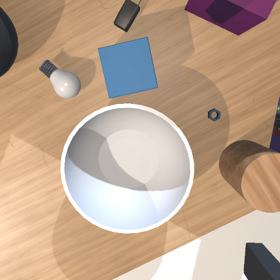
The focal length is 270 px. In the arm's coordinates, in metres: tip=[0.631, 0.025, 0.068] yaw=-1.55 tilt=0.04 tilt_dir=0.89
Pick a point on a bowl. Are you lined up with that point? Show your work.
Bowl: at (127, 168)
Spot straight below the gripper: (123, 160)
Gap right in the picture ≈ 0.004 m
Gap up in the picture ≈ -0.006 m
Picture right, in the arm's axes = (cos(yaw), sin(yaw)) = (cos(-1.55), sin(-1.55)) = (0.021, -1.000)
Picture up, in the arm's axes = (-sin(yaw), cos(yaw)) = (1.000, 0.021)
Move = gap right · picture right + gap up · picture up = 0.004 · (0.021, -1.000) + (-0.006) · (1.000, 0.021) = (-0.006, -0.004) m
Target = tip + move = (0.631, 0.025) + (-0.006, -0.004) = (0.625, 0.021) m
Length of the move = √((-0.006)² + (-0.004)²) = 0.007 m
Lined up (within 0.02 m)? 0.007 < 0.02, so yes
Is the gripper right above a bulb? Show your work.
Bulb: at (61, 80)
Spot straight below the gripper: (123, 160)
Gap right in the picture ≈ -0.050 m
Gap up in the picture ≈ 0.071 m
Picture right, in the arm's axes = (cos(yaw), sin(yaw)) = (cos(-1.55), sin(-1.55)) = (0.021, -1.000)
Picture up, in the arm's axes = (-sin(yaw), cos(yaw)) = (1.000, 0.021)
Move = gap right · picture right + gap up · picture up = -0.050 · (0.021, -1.000) + 0.071 · (1.000, 0.021) = (0.070, 0.051) m
Target = tip + move = (0.631, 0.025) + (0.070, 0.051) = (0.701, 0.076) m
Length of the move = √(0.070² + 0.051²) = 0.087 m
Lined up (within 0.02 m)? 0.087 ≥ 0.02, so no
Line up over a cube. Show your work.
Cube: at (128, 67)
Spot straight below the gripper: (123, 160)
Gap right in the picture ≈ 0.005 m
Gap up in the picture ≈ 0.080 m
Picture right, in the arm's axes = (cos(yaw), sin(yaw)) = (cos(-1.55), sin(-1.55)) = (0.021, -1.000)
Picture up, in the arm's axes = (-sin(yaw), cos(yaw)) = (1.000, 0.021)
Move = gap right · picture right + gap up · picture up = 0.005 · (0.021, -1.000) + 0.080 · (1.000, 0.021) = (0.080, -0.003) m
Target = tip + move = (0.631, 0.025) + (0.080, -0.003) = (0.711, 0.022) m
Length of the move = √(0.080² + (-0.003)²) = 0.080 m
Lined up to begin with (within 0.02 m)? 0.080 ≥ 0.02, so no
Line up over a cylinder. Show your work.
Cylinder: at (261, 175)
Spot straight below the gripper: (123, 160)
Gap right in the picture ≈ 0.101 m
Gap up in the picture ≈ 0.004 m
Picture right, in the arm's axes = (cos(yaw), sin(yaw)) = (cos(-1.55), sin(-1.55)) = (0.021, -1.000)
Picture up, in the arm's axes = (-sin(yaw), cos(yaw)) = (1.000, 0.021)
Move = gap right · picture right + gap up · picture up = 0.101 · (0.021, -1.000) + 0.004 · (1.000, 0.021) = (0.006, -0.101) m
Target = tip + move = (0.631, 0.025) + (0.006, -0.101) = (0.637, -0.076) m
Length of the move = √(0.006² + (-0.101)²) = 0.101 m
Lined up to begin with (within 0.02 m)? 0.101 ≥ 0.02, so no
